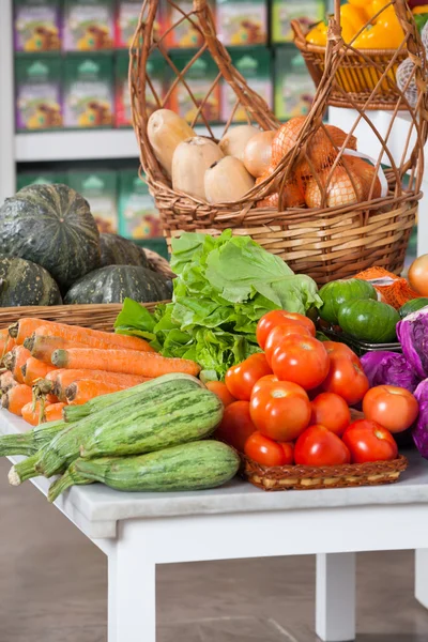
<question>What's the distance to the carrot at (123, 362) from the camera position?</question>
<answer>around 214.9 cm</answer>
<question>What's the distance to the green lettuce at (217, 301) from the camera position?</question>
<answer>around 213.4 cm</answer>
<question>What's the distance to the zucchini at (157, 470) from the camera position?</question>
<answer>around 176.2 cm</answer>
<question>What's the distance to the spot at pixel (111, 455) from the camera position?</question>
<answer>around 179.4 cm</answer>
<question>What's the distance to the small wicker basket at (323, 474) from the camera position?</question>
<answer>around 177.0 cm</answer>
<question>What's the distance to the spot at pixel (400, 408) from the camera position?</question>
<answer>around 186.7 cm</answer>
